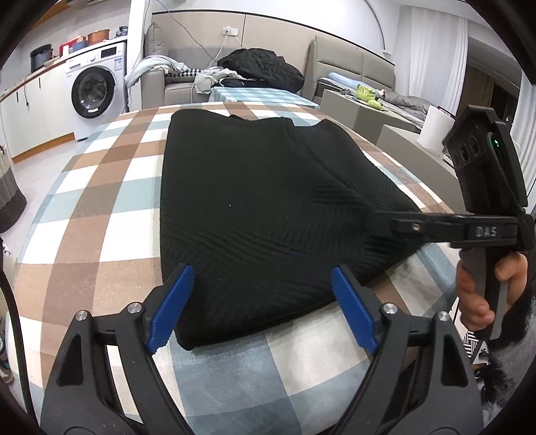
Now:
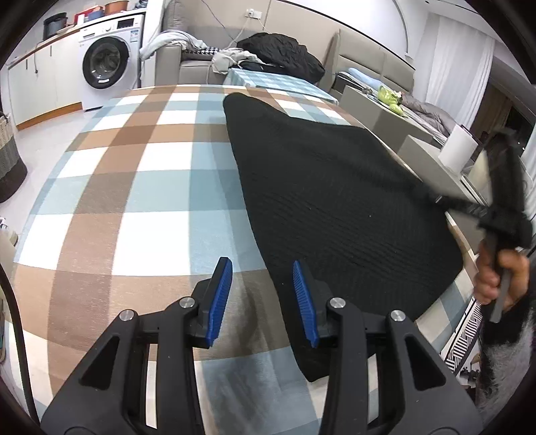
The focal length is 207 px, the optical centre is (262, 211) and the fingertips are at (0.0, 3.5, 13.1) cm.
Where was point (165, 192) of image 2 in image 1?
[147, 194]
